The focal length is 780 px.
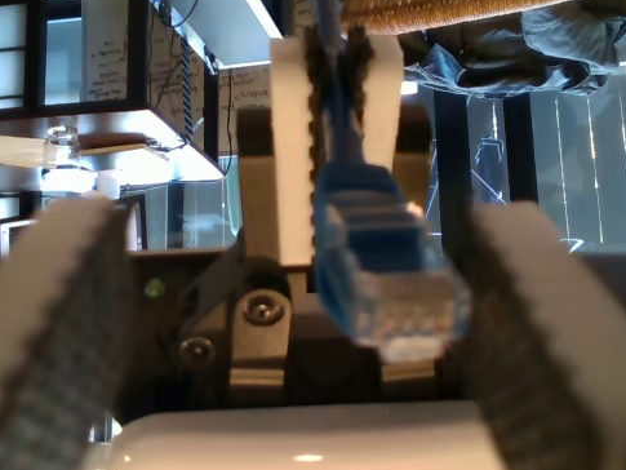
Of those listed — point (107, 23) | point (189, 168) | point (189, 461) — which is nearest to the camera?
point (189, 461)

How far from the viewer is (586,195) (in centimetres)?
259.2

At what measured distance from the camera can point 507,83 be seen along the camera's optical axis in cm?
220.6

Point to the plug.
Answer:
[393,273]

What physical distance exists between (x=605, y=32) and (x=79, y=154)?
4.517 ft

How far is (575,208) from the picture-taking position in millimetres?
2582

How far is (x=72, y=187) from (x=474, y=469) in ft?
6.827

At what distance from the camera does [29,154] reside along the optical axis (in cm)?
196.0

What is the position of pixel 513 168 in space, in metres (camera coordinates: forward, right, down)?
(2.525, 0.640, -0.213)

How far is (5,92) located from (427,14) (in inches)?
65.17

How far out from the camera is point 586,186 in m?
2.599

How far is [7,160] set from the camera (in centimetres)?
199.3

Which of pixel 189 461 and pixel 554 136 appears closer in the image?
pixel 189 461

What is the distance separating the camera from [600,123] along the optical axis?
8.663 feet

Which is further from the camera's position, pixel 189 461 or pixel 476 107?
pixel 476 107

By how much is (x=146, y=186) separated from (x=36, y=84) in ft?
2.017

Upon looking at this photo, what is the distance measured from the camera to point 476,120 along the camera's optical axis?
258.2 cm

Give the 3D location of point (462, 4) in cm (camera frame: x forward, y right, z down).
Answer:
(137.9, 26.2, -40.3)
